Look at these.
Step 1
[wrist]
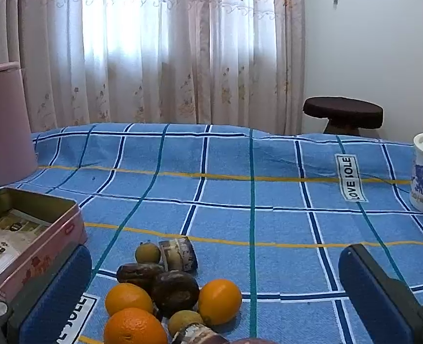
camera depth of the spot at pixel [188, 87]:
4.9 feet
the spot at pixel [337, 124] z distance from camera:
6.5 feet
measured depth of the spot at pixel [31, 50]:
3.0 feet
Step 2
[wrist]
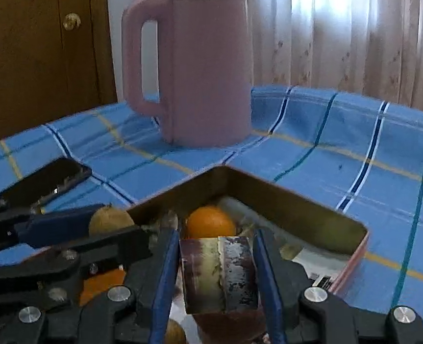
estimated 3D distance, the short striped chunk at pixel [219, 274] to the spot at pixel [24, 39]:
3.4 feet
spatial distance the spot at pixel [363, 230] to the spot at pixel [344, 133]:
0.7 feet
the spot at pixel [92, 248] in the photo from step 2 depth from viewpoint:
0.4 feet
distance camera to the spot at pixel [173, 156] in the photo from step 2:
1.3 feet
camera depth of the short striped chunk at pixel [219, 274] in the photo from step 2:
0.4 feet
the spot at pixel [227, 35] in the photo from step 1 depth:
5.6 feet
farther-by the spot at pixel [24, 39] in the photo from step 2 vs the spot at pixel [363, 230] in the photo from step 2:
2.0 feet
